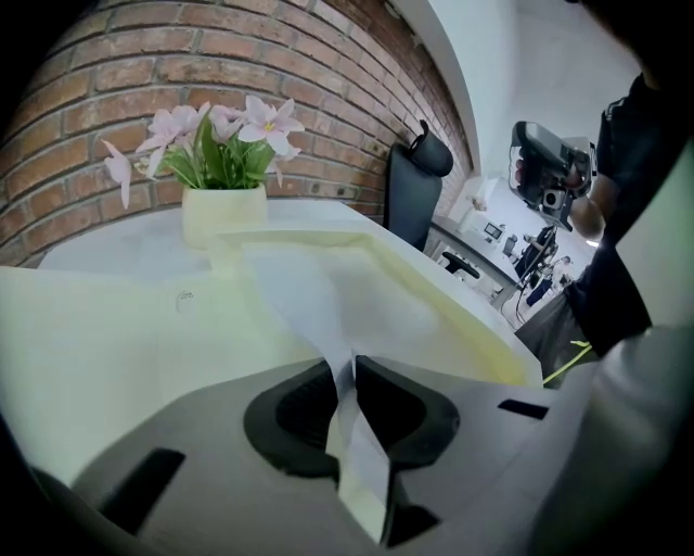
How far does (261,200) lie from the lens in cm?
19.6

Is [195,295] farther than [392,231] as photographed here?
No

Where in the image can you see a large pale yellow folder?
(99, 348)

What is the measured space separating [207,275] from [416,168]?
0.751 metres

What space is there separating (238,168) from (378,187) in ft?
1.973

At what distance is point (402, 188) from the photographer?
55.1 cm

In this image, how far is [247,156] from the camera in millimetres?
167

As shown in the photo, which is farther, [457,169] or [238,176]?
[457,169]

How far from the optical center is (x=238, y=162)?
171 mm

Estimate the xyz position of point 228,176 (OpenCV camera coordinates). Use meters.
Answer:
(-0.157, -0.134, 0.170)

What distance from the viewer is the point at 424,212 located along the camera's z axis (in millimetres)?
738

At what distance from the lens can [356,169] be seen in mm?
512

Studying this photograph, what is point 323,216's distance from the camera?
396mm

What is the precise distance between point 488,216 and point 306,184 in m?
2.758

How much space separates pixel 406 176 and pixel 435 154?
0.180m

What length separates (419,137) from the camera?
0.537m

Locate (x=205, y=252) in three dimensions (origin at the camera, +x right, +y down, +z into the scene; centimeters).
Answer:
(-18.2, -3.1, 17.3)

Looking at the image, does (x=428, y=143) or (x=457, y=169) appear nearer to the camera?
(x=428, y=143)
